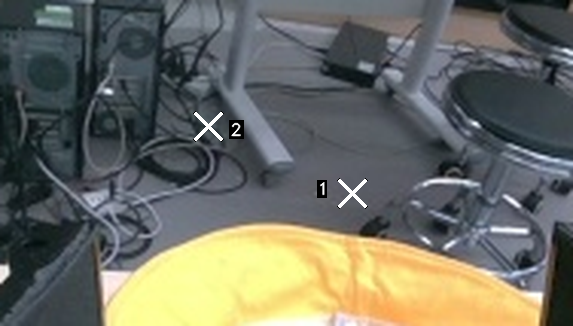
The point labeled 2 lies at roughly 1.85 metres from the camera.
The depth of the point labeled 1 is 1.73 metres.
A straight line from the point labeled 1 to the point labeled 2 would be 0.44 metres long.
